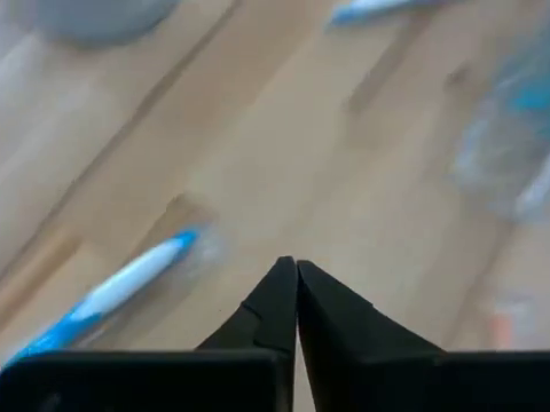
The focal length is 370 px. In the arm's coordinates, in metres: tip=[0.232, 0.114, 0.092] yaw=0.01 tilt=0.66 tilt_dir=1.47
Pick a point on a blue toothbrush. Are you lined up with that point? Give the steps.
Blue toothbrush: at (120, 291)
Where the gripper would land, going straight down: (267, 296)
Gap right in the image ≈ -0.073 m
Gap up in the image ≈ 0.002 m
Image right, in the arm's axes = (cos(yaw), sin(yaw)) = (cos(0.01), sin(0.01)) = (1.000, 0.010)
Image up, in the arm's axes = (-sin(yaw), cos(yaw)) = (-0.010, 1.000)
Move = gap right × image right + gap up × image up = -0.073 × (1.000, 0.010) + 0.002 × (-0.010, 1.000) = (-0.073, 0.001) m
Goal = tip + move = (0.232, 0.114) + (-0.073, 0.001) = (0.159, 0.115) m
Distance to move = √((-0.073)² + 0.001²) = 0.073 m
Lined up (within 0.02 m)? 0.073 ≥ 0.02, so no
